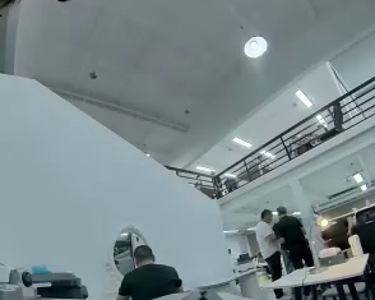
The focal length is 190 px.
Distance of the distant table near (x=333, y=274) from camera < 1 foot? Write 1 for yes and 0 for no. -> 0
Say the depth of the surface at (x=320, y=97). Tell me briefly. -> Roughly 19.1 feet from the viewpoint.
depth check: the surface at (x=244, y=148) vs the surface at (x=283, y=279), which is farther
Answer in a sentence. -> The surface at (x=244, y=148) is farther.
Find the distance between the distant table near (x=333, y=274) and the surface at (x=203, y=119). Answer in a sentence. -> I get 21.4 feet.
Is the surface at (x=200, y=31) nearer than 10 feet to the camera or not? Write 1 for yes and 0 for no. -> 0
Please verify whether the lens is less than 13 feet from the surface at (x=142, y=238). Write 1 for yes and 0 for no. -> 1
What's the depth to the surface at (x=203, y=119)? Tell me briefly. -> Roughly 23.1 feet from the viewpoint.
